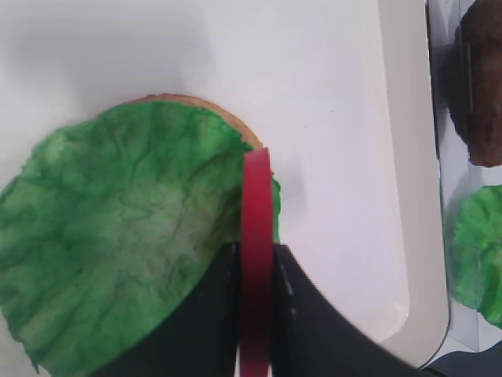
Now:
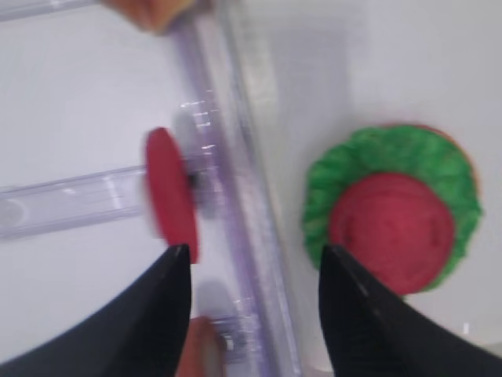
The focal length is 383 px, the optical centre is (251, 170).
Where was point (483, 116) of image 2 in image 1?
[274, 91]
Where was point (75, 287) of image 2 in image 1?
out of view
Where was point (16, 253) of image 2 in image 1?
out of view
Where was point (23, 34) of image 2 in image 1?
out of view
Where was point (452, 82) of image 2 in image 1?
[225, 42]
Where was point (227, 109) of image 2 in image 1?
out of view
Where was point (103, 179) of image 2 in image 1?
out of view
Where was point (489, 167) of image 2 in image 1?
[292, 159]
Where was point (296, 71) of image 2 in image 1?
out of view
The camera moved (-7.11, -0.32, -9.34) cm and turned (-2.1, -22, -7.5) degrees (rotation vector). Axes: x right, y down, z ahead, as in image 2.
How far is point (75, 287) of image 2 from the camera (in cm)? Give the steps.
Same point in image 1: out of view, so can't triangulate
Depth by eye ~ 28.1 cm
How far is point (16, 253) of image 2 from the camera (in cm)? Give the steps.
Same point in image 1: out of view, so can't triangulate
Depth by eye ~ 27.3 cm
